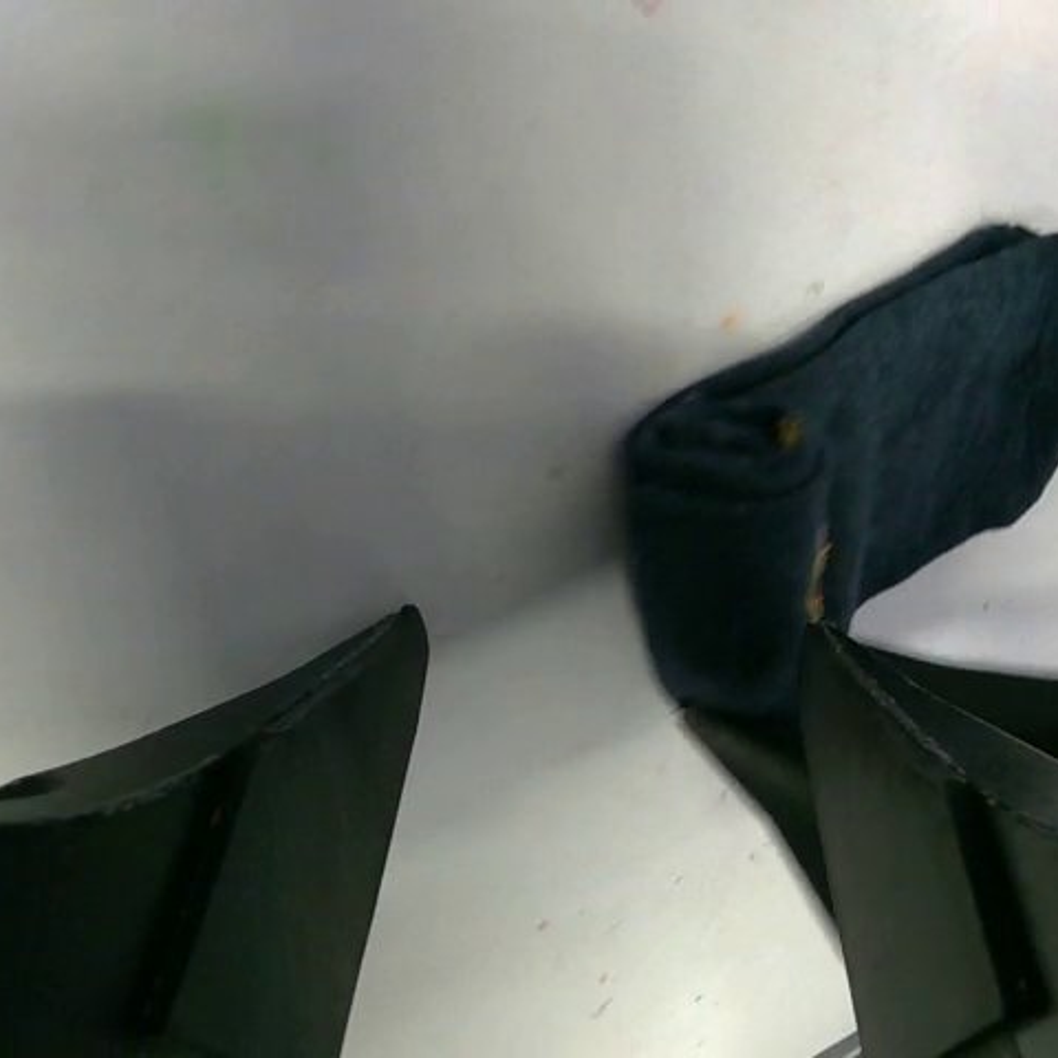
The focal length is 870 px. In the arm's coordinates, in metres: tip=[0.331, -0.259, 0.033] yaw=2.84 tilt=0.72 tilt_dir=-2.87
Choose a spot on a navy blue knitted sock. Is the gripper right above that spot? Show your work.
Navy blue knitted sock: at (803, 479)
Going straight down, the gripper lands at: (543, 578)
Error right in the image ~ 0.038 m
Error up in the image ~ 0.021 m
Image right, in the arm's axes = (cos(yaw), sin(yaw)) = (cos(2.84), sin(2.84)) = (-0.955, 0.297)
Image up, in the arm's axes = (-sin(yaw), cos(yaw)) = (-0.297, -0.955)
Move = error right * image right + error up * image up = 0.038 * (-0.955, 0.297) + 0.021 * (-0.297, -0.955) = (-0.043, -0.009) m
Target = tip + move = (0.331, -0.259) + (-0.043, -0.009) = (0.288, -0.268) m
Distance to move = sqrt((-0.043)**2 + (-0.009)**2) = 0.044 m
Lined up (within 0.02 m)? 0.044 >= 0.02, so no
